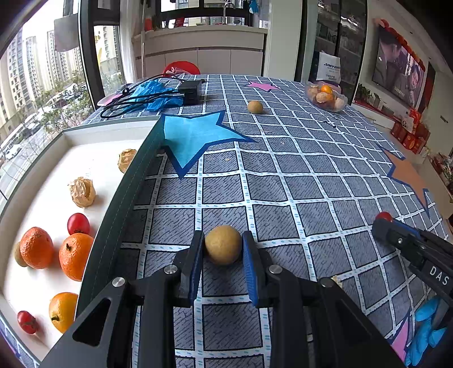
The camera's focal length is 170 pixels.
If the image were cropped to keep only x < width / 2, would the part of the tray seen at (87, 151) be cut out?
no

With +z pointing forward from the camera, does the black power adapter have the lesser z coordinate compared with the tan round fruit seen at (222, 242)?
no

